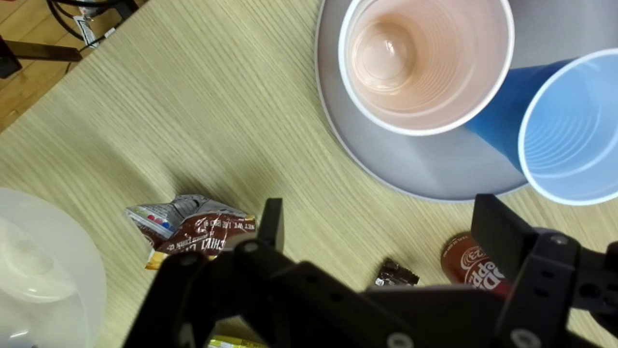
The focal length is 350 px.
1. What's the camera's distance to the spot at [501, 224]? Roughly is fine. Say it as you would aloud.
fourteen centimetres
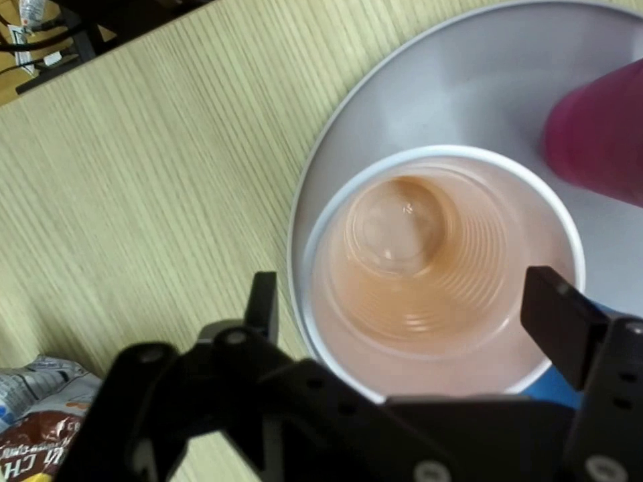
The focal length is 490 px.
2. What's the camera's distance to the spot at [519, 461]? Roughly is fine. Say it as you would aloud.
eight centimetres
